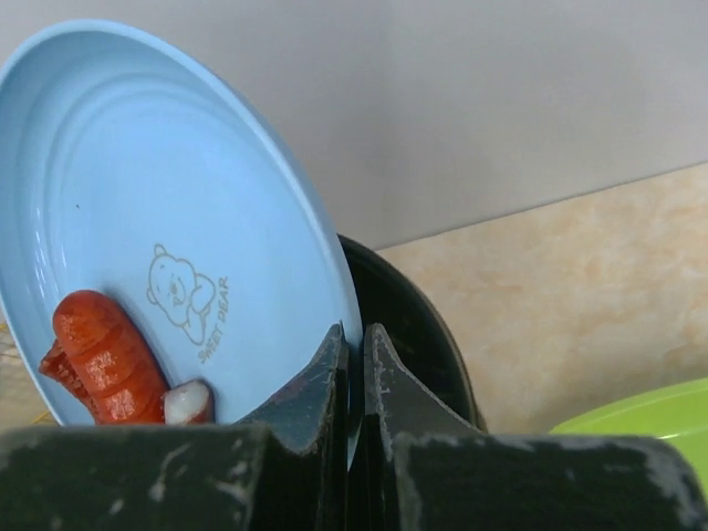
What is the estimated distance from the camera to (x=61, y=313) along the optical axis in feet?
0.680

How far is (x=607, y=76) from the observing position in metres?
0.340

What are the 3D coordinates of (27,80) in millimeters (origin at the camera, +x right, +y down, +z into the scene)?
(-118, -67, 175)

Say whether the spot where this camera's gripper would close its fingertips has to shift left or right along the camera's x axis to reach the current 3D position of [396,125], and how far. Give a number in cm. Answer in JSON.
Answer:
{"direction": "right", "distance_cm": 3.2}

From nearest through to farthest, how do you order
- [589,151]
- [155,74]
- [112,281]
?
1. [155,74]
2. [112,281]
3. [589,151]

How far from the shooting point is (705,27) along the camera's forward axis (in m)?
0.307

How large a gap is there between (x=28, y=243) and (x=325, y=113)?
0.210 metres

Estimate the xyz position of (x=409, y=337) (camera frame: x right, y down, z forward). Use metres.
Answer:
(0.026, 0.033, 0.217)

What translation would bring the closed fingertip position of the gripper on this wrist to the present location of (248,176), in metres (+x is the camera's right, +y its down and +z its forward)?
(-0.036, -0.051, 0.011)

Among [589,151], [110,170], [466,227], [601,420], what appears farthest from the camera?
[466,227]

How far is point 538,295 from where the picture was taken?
0.464 metres

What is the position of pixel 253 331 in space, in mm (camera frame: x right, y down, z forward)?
(-37, 24, 179)

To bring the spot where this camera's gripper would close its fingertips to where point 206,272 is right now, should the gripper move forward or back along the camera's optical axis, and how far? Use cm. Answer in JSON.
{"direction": "forward", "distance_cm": 3.5}

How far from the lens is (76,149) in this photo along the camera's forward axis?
0.195m

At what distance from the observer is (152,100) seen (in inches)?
6.60

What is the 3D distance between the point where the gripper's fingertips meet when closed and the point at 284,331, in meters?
0.033

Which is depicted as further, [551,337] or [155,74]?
[551,337]

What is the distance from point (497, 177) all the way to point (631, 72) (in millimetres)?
140

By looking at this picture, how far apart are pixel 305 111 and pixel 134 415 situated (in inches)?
9.21

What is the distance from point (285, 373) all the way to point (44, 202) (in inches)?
5.41

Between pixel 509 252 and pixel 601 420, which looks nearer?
pixel 601 420

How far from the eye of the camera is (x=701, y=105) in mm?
376

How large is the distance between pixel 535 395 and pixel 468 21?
31.9 cm

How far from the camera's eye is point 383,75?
0.325m

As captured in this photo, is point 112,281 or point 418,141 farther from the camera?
point 418,141

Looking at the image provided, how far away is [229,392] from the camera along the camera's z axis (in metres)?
0.194

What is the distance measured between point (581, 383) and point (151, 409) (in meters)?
0.365
